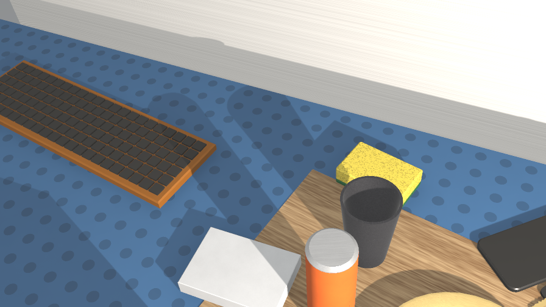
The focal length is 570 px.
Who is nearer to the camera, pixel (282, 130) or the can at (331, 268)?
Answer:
The can at (331, 268)
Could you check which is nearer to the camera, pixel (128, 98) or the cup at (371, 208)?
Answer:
The cup at (371, 208)
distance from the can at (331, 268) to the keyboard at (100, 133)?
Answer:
~18.8in
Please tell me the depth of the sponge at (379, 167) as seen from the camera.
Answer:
~30.3in
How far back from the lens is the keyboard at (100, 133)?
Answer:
~34.3in
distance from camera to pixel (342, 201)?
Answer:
~25.1in
